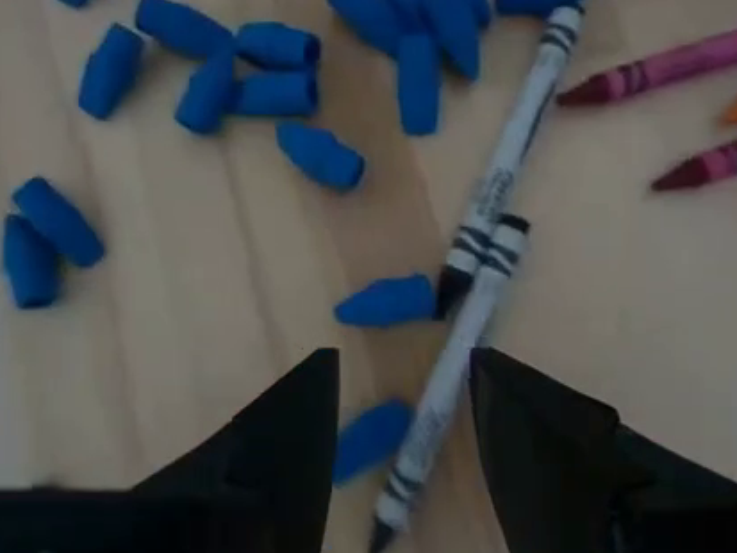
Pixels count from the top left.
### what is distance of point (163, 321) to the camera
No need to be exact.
I'd estimate 6 inches.

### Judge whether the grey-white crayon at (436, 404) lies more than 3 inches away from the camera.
Yes

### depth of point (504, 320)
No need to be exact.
Close to 6 inches.

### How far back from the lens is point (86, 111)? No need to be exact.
6 inches.

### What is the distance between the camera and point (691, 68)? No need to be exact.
Somewhere near 6 inches.

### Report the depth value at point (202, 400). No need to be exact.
That's 6 inches.

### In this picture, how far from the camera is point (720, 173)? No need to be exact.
I'd say 6 inches.

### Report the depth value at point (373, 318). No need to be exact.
Depth: 6 inches.

